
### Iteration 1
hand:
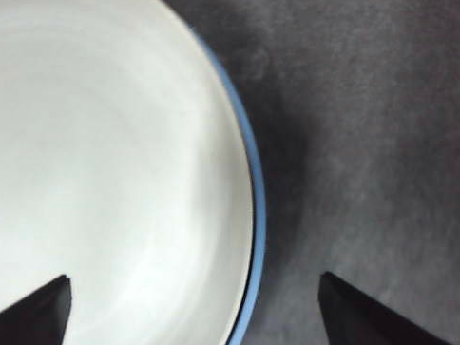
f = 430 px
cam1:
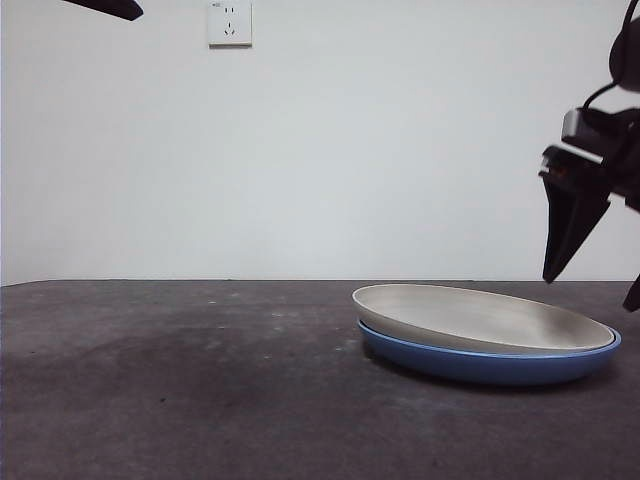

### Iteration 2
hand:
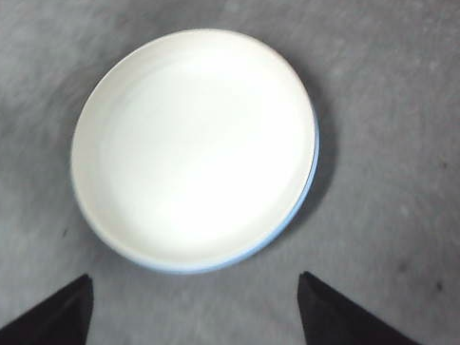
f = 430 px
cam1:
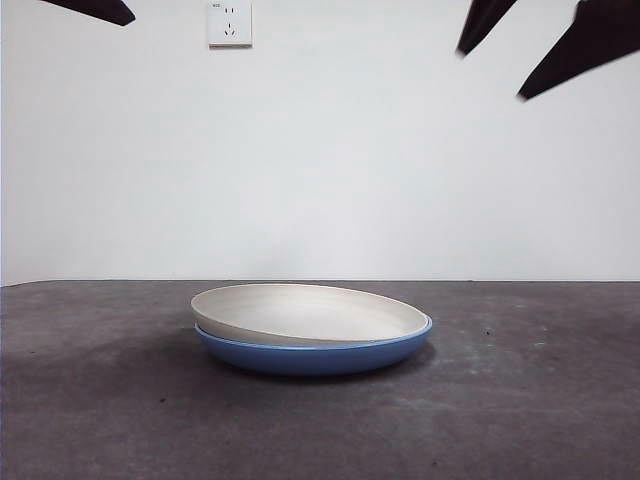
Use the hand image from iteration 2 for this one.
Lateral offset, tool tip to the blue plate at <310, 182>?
Around 82 millimeters right.
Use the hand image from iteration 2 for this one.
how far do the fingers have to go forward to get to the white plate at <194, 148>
Estimated 249 millimeters.
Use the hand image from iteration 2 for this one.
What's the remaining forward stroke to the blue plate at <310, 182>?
The blue plate at <310, 182> is 180 millimeters ahead.
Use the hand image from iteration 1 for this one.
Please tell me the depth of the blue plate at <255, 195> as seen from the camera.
Approximately 148 millimeters.
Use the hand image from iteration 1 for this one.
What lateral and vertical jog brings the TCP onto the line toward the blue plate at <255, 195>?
Jog 20 millimeters right and 15 millimeters up.
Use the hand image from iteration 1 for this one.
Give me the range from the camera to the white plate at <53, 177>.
Roughly 202 millimeters.
